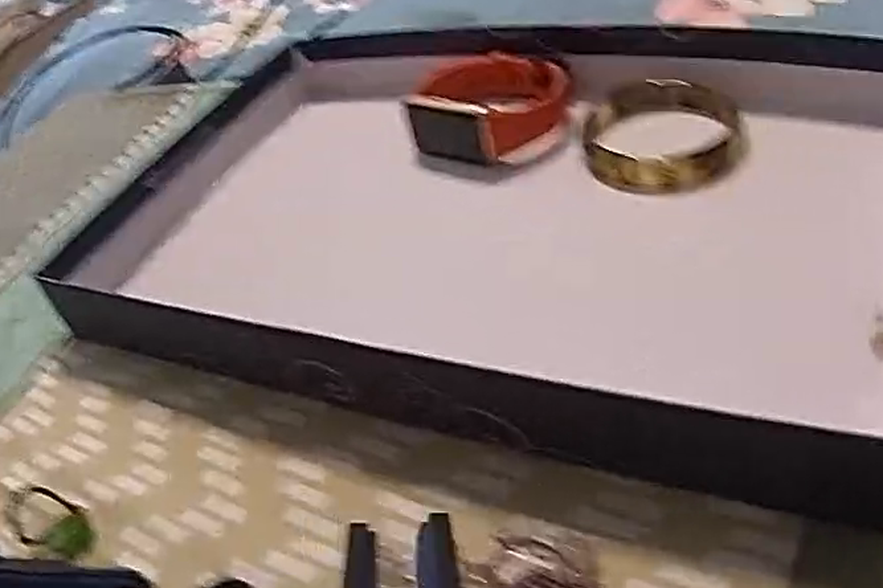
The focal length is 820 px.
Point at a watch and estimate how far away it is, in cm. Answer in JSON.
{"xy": [465, 109], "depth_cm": 29.4}
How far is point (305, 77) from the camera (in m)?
0.398
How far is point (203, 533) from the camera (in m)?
0.220
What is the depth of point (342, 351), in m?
0.213
